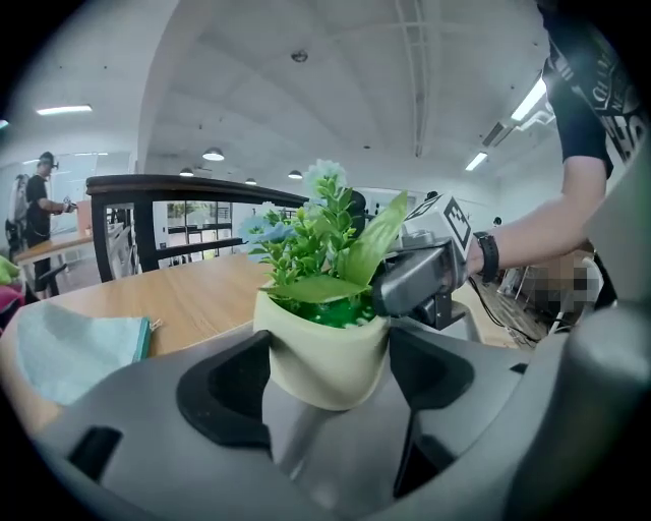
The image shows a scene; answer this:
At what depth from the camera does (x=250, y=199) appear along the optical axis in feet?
1.969

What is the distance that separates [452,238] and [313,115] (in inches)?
186.24

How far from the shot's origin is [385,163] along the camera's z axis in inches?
190.17

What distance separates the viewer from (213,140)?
11.579ft

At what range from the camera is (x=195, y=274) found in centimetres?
31.3

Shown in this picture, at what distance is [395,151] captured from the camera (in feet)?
14.661

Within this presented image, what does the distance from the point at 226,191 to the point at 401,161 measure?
5934 millimetres

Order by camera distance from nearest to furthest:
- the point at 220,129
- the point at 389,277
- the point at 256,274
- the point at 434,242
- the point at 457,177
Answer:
the point at 389,277 → the point at 434,242 → the point at 256,274 → the point at 220,129 → the point at 457,177

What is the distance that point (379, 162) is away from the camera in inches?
192.33

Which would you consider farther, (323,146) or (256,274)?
(323,146)

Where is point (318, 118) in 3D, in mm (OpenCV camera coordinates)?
(-230, -3665, 3232)

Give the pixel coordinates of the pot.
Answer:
(319, 356)

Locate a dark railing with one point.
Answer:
(174,192)

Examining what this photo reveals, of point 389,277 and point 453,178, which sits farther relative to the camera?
point 453,178

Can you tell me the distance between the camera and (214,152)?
2.515 m

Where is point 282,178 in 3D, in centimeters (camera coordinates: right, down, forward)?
(-199.7, -348.0, 620.0)

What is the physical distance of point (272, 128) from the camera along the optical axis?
11.778 feet

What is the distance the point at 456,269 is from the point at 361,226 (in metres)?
1.268

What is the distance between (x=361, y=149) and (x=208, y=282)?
6.191 m
